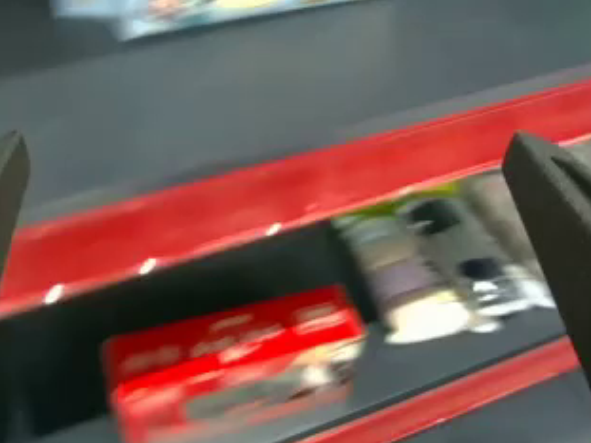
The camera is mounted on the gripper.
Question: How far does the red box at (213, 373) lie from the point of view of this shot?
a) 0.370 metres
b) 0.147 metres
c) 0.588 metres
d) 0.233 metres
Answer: c) 0.588 metres

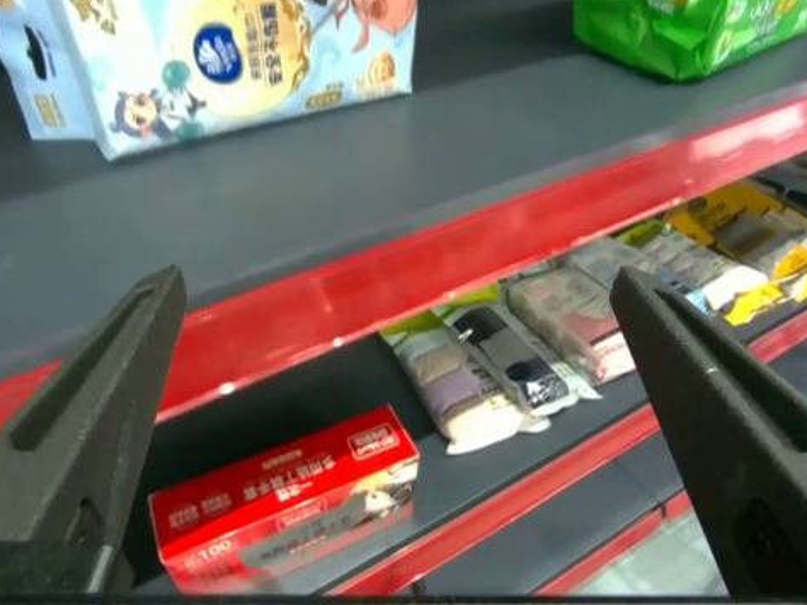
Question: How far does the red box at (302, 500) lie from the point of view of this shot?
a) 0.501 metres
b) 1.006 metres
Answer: a) 0.501 metres

